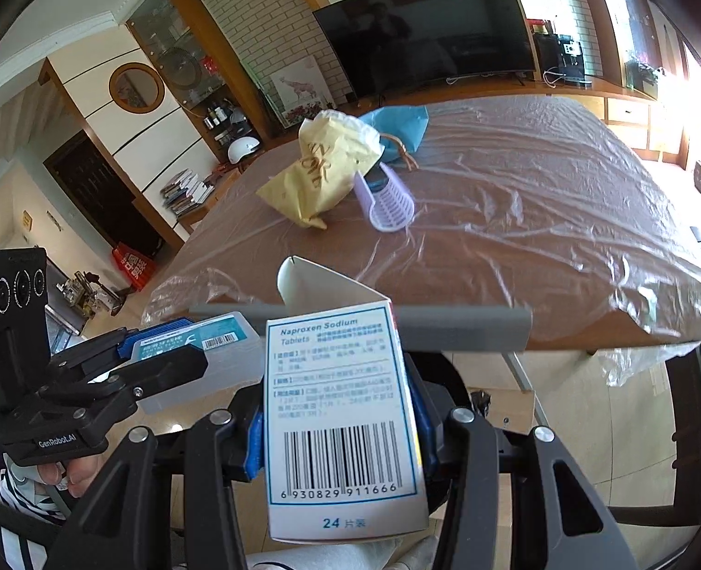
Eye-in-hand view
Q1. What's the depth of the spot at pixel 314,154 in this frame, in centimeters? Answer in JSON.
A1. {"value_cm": 23.4}

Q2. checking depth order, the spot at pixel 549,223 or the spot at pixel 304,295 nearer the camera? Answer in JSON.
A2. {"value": "spot at pixel 304,295"}

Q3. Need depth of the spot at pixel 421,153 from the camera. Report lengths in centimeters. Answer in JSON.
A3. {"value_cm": 28.3}

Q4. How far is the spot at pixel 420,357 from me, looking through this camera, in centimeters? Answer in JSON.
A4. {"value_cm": 27.1}

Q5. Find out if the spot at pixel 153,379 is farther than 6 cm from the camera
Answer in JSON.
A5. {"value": true}

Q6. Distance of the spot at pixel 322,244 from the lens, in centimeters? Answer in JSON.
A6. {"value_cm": 24.2}

